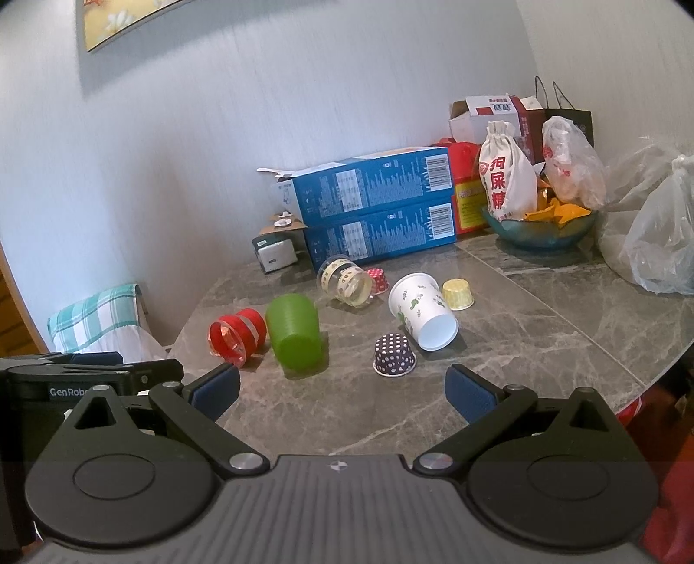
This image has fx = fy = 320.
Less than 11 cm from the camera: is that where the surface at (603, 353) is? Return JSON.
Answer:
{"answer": false}
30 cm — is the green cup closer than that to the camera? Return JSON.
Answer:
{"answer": false}
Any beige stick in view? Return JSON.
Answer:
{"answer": false}
